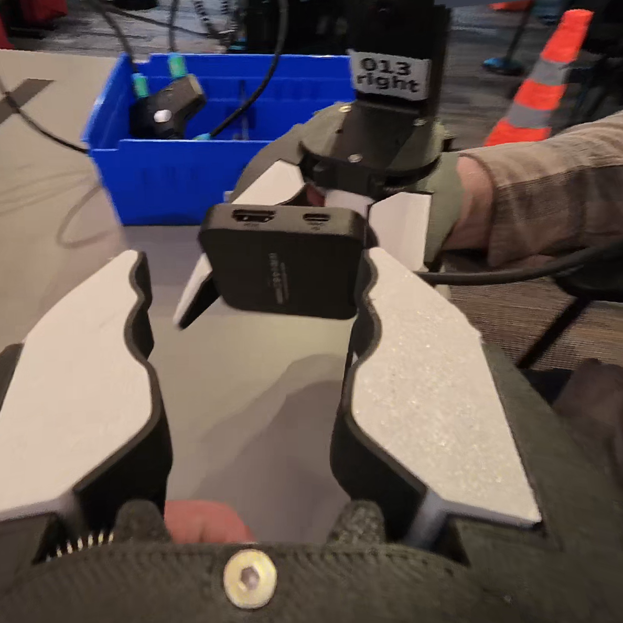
Input: From this vantage point, how far off is the spot at (515,314)?
(A) 39.5cm
(B) 140.1cm
(C) 74.4cm
(D) 263.9cm
Output: B
Input: Distance of the spot at (287,362) relative to the spot at (196,246)?
(A) 27.2cm
(B) 15.9cm
Output: B
Input: Is the spot at (196,246) less than 89cm out from the lens?
(A) Yes
(B) No
Output: A
Input: Which is further off, the spot at (147,4) or the spot at (411,175)?
(A) the spot at (147,4)
(B) the spot at (411,175)
Output: A
Input: depth from camera for the spot at (287,362)
(A) 33.9cm
(B) 7.2cm
(C) 3.3cm
(D) 15.6cm
Output: A
Input: Which of the spot at (68,60) and the spot at (265,193) is the camera farther from?
(A) the spot at (265,193)
(B) the spot at (68,60)
Output: B
